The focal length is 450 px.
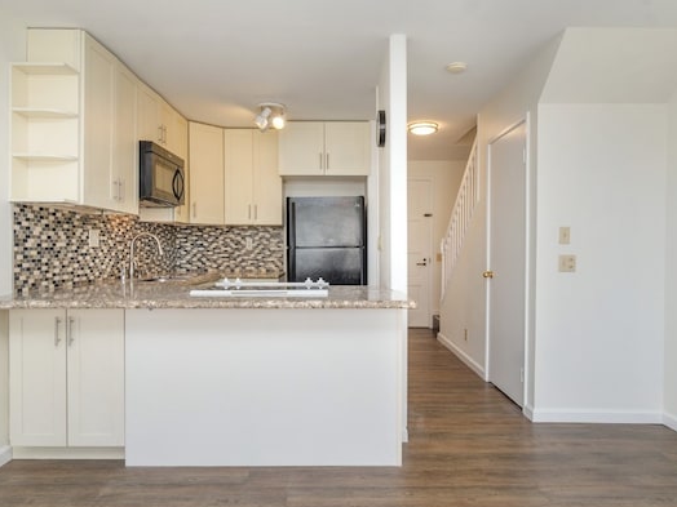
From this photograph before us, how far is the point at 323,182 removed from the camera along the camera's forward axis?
473cm

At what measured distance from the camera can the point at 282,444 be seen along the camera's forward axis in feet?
7.41

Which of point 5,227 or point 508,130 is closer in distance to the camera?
point 5,227

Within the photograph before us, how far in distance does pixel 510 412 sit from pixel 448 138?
3.06 m

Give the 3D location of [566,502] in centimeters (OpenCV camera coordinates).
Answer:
(99, 108, 194)

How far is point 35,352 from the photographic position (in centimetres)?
228

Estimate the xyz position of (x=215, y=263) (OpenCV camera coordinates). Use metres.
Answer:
(-1.27, 0.11, 4.63)

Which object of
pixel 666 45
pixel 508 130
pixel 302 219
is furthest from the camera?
pixel 302 219

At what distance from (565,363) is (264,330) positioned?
6.44 feet

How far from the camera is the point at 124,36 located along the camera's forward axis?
2.51 metres

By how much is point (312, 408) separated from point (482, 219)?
2.36 metres

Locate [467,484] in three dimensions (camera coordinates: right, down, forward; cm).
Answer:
(60, 107, 208)

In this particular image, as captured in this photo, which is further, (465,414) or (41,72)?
(465,414)

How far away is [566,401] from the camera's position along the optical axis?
2884mm

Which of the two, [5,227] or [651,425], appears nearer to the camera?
[5,227]

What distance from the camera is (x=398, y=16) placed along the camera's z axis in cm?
228

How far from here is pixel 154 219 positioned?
3779 millimetres

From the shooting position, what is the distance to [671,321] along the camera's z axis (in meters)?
2.78

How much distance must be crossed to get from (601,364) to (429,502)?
1643 millimetres

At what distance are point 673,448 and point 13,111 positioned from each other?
3.95m

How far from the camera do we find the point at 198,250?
462cm

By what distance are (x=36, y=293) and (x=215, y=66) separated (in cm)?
171

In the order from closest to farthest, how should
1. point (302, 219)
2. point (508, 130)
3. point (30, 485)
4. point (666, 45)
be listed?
1. point (30, 485)
2. point (666, 45)
3. point (508, 130)
4. point (302, 219)
